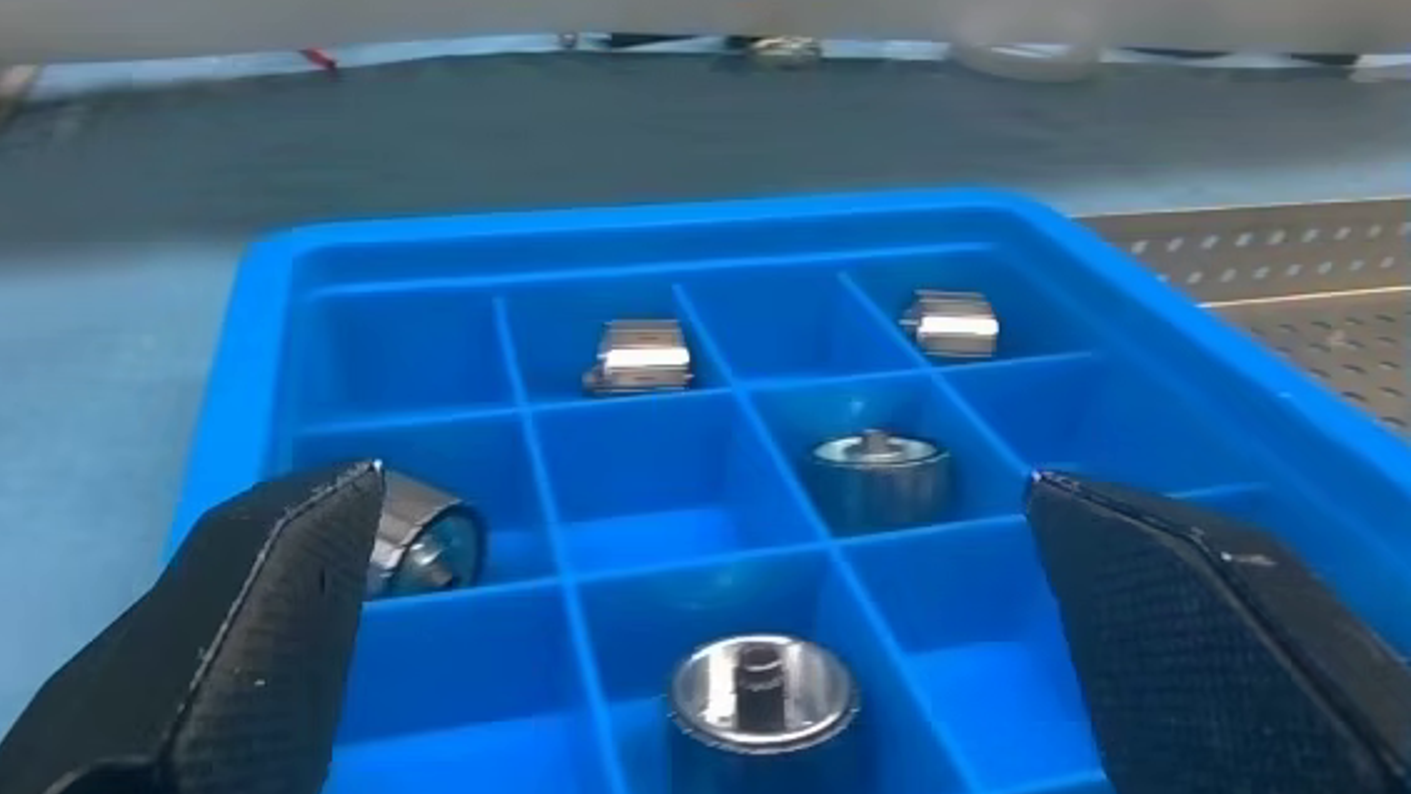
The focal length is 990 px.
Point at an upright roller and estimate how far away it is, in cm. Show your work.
Location: (765, 705)
Opposite edges: (672, 744), (858, 725)
Size in pixels = sqrt((858 - 672)^2 + (744 - 725)^2) = 187 px
Actual size ≈ 3.1 cm
Depth = focal length * actual size / size in pixels = 990 * 3.1 / 187 = 16.4 cm
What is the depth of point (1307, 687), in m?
0.065
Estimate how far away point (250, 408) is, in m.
0.189
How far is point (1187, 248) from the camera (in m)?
0.347
